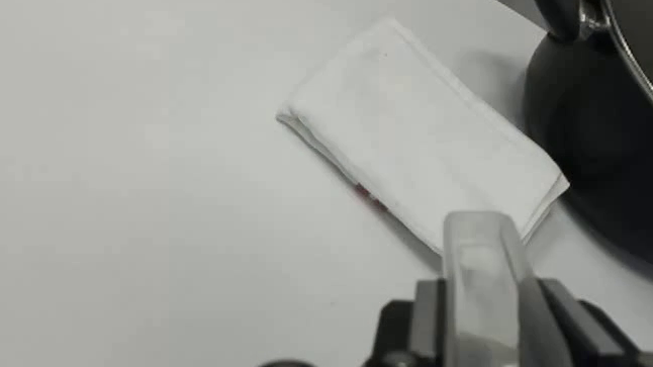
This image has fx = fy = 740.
Of the surface at (90, 335) and the surface at (44, 63), the one nearer the lens is the surface at (90, 335).
The depth offset of the surface at (103, 31) relative to the surface at (68, 307) is ten centimetres.
The camera is separated from the surface at (329, 46) by fifty-two centimetres.
The estimated distance from the surface at (226, 258) to the surface at (44, 63) is fourteen centimetres.
In camera coordinates, the surface at (437, 83) has a depth of fifty-one centimetres.
The camera sees the surface at (226, 258) at a depth of thirty-nine centimetres.
The surface at (437, 83) and the surface at (90, 335) sit about twenty-nine centimetres from each other.
